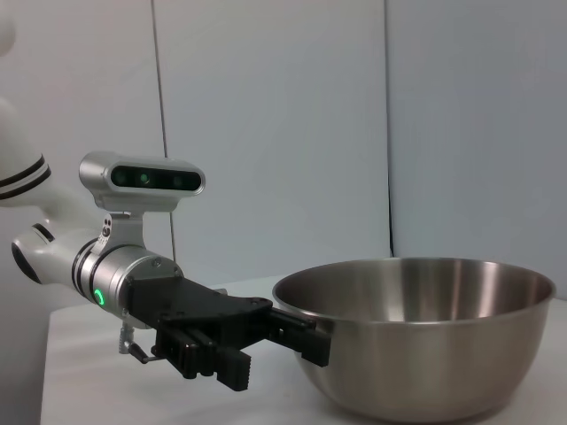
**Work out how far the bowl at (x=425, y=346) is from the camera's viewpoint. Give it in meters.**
around 0.364 meters

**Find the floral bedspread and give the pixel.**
I don't see the floral bedspread anywhere in the frame.

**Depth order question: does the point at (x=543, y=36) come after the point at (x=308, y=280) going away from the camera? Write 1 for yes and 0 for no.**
1

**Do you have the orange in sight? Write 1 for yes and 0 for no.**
0

